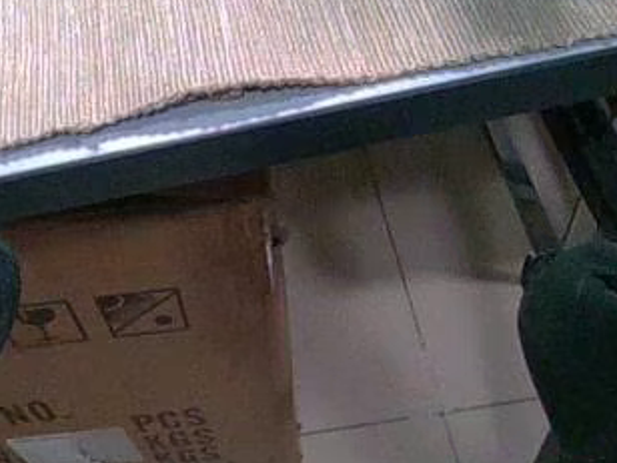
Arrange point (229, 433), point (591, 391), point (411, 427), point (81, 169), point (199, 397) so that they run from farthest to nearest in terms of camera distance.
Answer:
1. point (411, 427)
2. point (229, 433)
3. point (199, 397)
4. point (81, 169)
5. point (591, 391)

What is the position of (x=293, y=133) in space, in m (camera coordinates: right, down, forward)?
(-0.004, -0.022, 0.185)

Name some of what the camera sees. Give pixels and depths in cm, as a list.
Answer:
- cardboard box (127,361): 50.8 cm

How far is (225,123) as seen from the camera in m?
0.180

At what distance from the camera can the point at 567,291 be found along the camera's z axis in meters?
0.096

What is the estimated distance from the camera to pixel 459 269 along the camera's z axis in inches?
35.23

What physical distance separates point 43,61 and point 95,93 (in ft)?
0.062

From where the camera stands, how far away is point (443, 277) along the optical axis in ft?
2.922

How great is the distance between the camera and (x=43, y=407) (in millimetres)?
553

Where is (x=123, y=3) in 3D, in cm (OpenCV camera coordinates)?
(-4.7, -5.8, 20.2)

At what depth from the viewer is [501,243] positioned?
35.65 inches

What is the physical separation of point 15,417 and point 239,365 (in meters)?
0.168

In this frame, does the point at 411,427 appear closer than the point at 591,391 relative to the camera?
No

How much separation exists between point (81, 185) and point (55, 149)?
10 millimetres

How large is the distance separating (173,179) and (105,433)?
0.470 m

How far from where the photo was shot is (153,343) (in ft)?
1.609

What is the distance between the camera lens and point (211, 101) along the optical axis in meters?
0.185

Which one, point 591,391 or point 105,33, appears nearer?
point 591,391
